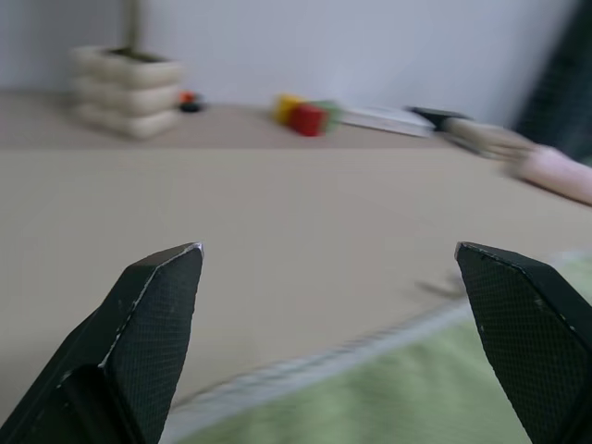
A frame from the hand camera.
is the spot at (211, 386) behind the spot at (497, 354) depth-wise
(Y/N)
Y.
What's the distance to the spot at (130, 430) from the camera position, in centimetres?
6.2
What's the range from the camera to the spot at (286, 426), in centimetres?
14.8
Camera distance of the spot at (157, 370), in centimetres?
7.2
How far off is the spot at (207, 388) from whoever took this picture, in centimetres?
15.6
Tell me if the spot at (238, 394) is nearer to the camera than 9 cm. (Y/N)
N.
